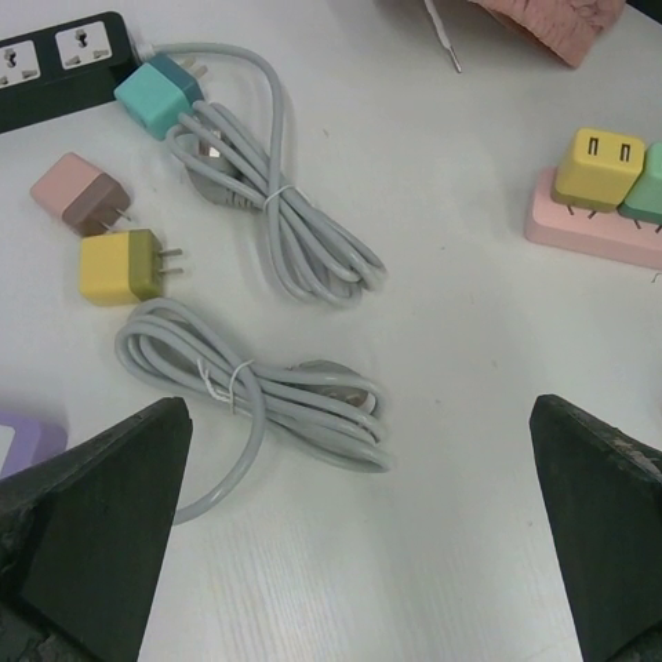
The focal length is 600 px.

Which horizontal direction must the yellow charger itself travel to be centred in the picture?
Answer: Left.
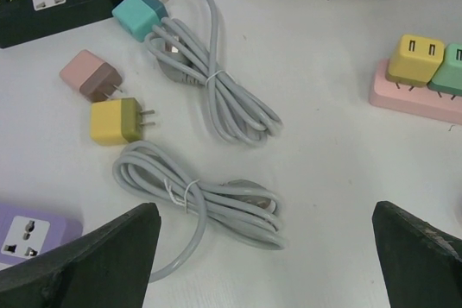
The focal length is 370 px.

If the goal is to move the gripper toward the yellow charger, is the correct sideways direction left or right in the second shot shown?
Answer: Right.
